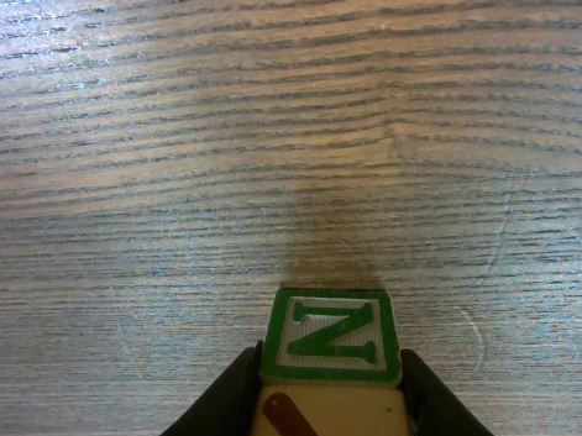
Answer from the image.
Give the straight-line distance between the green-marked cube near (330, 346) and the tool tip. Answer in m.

0.013 m.

